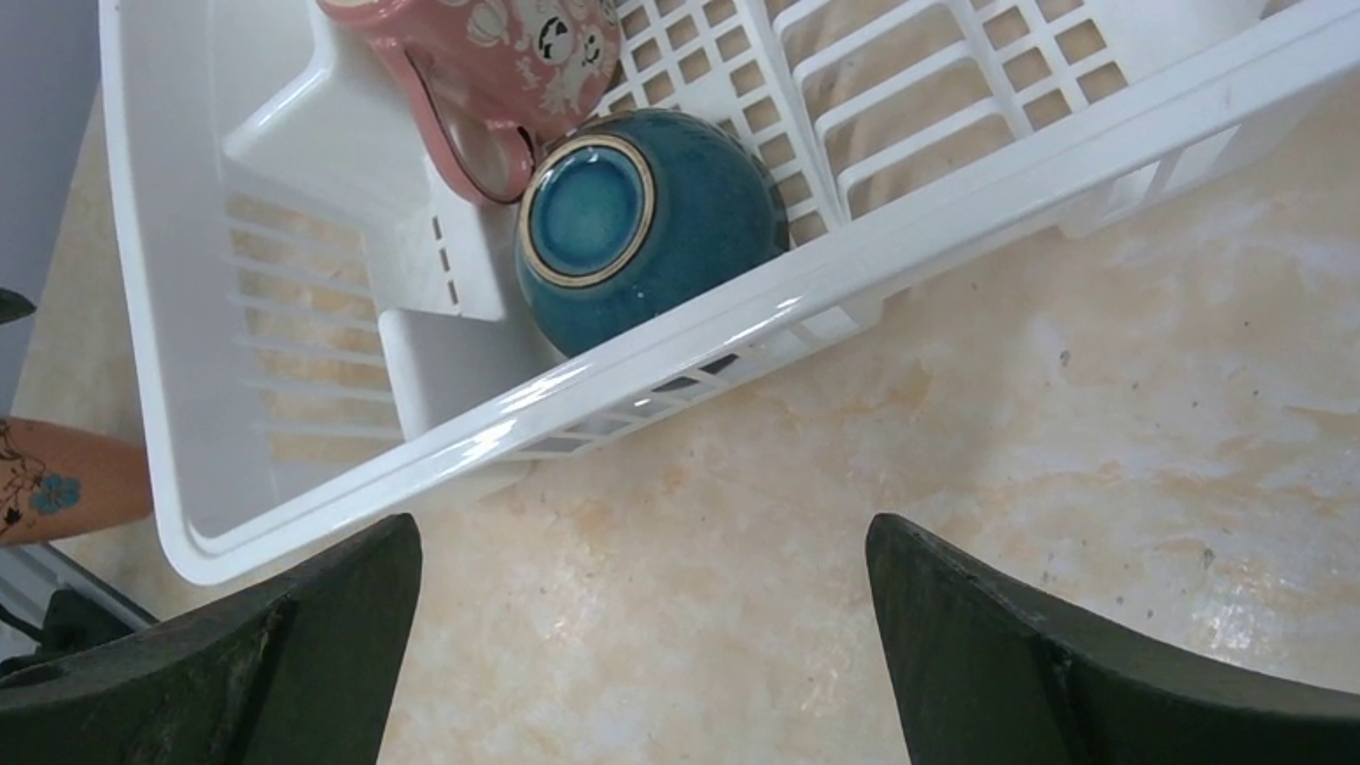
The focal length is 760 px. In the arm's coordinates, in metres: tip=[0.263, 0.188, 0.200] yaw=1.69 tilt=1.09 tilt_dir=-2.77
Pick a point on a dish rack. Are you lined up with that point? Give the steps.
Dish rack: at (382, 328)
Where the gripper would land, going straight down: (843, 543)
Gap right in the picture ≈ -0.152 m
Gap up in the picture ≈ 0.081 m
Picture right, in the arm's axes = (cos(yaw), sin(yaw)) = (cos(1.69), sin(1.69)) = (-0.119, 0.993)
Picture up, in the arm's axes = (-sin(yaw), cos(yaw)) = (-0.993, -0.119)
Move = gap right × picture right + gap up × picture up = -0.152 × (-0.119, 0.993) + 0.081 × (-0.993, -0.119) = (-0.062, -0.161) m
Target = tip + move = (0.263, 0.188) + (-0.062, -0.161) = (0.201, 0.027) m
Distance to move = √((-0.062)² + (-0.161)²) = 0.173 m
Lined up (within 0.02 m)? 0.173 ≥ 0.02, so no
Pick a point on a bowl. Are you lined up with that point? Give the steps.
Bowl: at (650, 209)
Where the gripper would land, going straight down: (843, 543)
Gap right in the picture ≈ -0.048 m
Gap up in the picture ≈ 0.120 m
Picture right, in the arm's axes = (cos(yaw), sin(yaw)) = (cos(1.69), sin(1.69)) = (-0.119, 0.993)
Picture up, in the arm's axes = (-sin(yaw), cos(yaw)) = (-0.993, -0.119)
Move = gap right × picture right + gap up × picture up = -0.048 × (-0.119, 0.993) + 0.120 × (-0.993, -0.119) = (-0.113, -0.062) m
Target = tip + move = (0.263, 0.188) + (-0.113, -0.062) = (0.150, 0.126) m
Distance to move = √((-0.113)² + (-0.062)²) = 0.129 m
Lined up (within 0.02 m)? 0.129 ≥ 0.02, so no
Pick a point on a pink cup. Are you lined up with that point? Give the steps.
Pink cup: at (511, 60)
Where the gripper would land, going straight down: (843, 543)
Gap right in the picture ≈ -0.117 m
Gap up in the picture ≈ 0.203 m
Picture right, in the arm's axes = (cos(yaw), sin(yaw)) = (cos(1.69), sin(1.69)) = (-0.119, 0.993)
Picture up, in the arm's axes = (-sin(yaw), cos(yaw)) = (-0.993, -0.119)
Move = gap right × picture right + gap up × picture up = -0.117 × (-0.119, 0.993) + 0.203 × (-0.993, -0.119) = (-0.188, -0.140) m
Target = tip + move = (0.263, 0.188) + (-0.188, -0.140) = (0.075, 0.048) m
Distance to move = √((-0.188)² + (-0.140)²) = 0.234 m
Lined up (within 0.02 m)? 0.234 ≥ 0.02, so no
